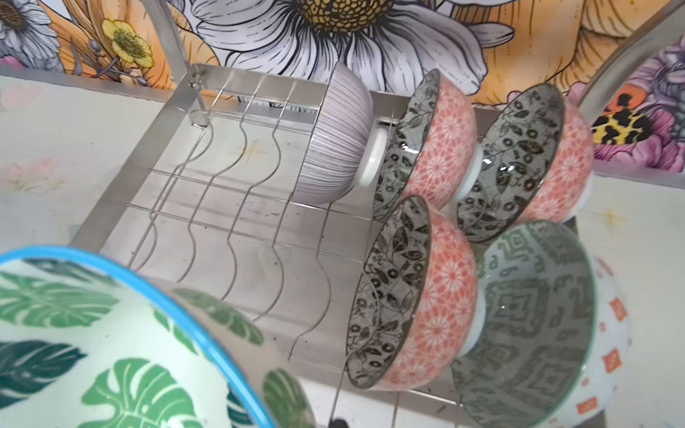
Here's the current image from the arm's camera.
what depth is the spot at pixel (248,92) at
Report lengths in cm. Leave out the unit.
39.4
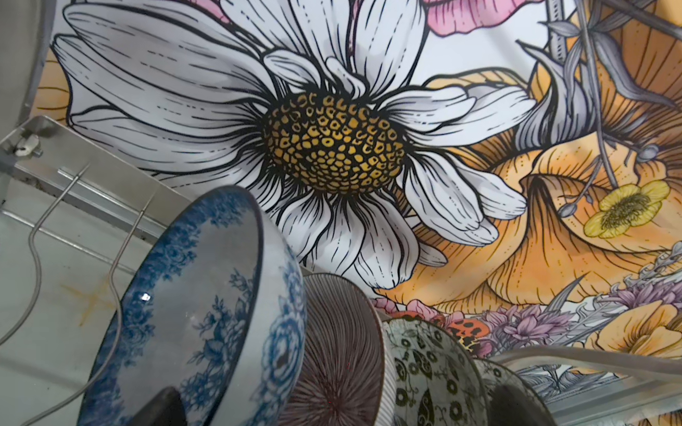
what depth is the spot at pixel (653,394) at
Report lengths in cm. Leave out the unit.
48.4
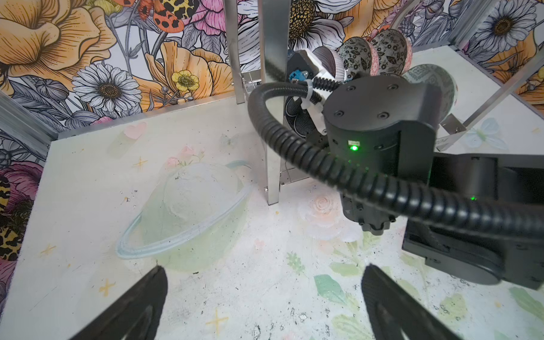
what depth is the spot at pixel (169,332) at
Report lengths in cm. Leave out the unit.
29.5
